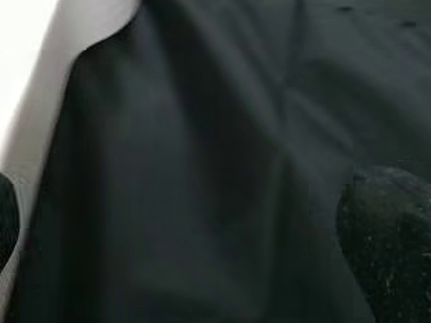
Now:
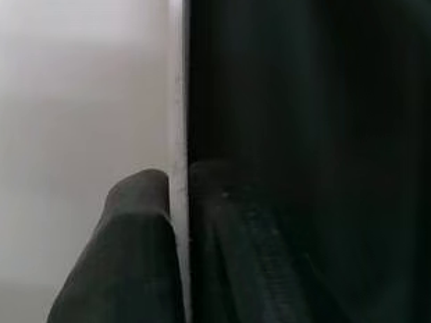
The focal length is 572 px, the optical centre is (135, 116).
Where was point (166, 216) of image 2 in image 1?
on the gripper
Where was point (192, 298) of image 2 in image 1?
on the gripper
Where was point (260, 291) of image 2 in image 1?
on the gripper
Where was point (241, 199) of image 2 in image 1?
on the gripper
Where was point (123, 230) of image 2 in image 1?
on the gripper
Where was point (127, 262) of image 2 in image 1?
on the gripper
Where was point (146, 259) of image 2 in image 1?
on the gripper
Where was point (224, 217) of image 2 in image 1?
on the gripper
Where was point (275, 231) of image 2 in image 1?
on the gripper
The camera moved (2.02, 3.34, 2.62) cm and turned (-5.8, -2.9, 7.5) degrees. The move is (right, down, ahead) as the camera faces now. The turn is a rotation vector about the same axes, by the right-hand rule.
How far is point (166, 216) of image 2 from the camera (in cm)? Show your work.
In image 1: it moves with the camera, so can't triangulate
Depth by eye ≈ 7.5 cm
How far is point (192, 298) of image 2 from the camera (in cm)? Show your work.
In image 1: it moves with the camera, so can't triangulate
Depth by eye ≈ 7.0 cm
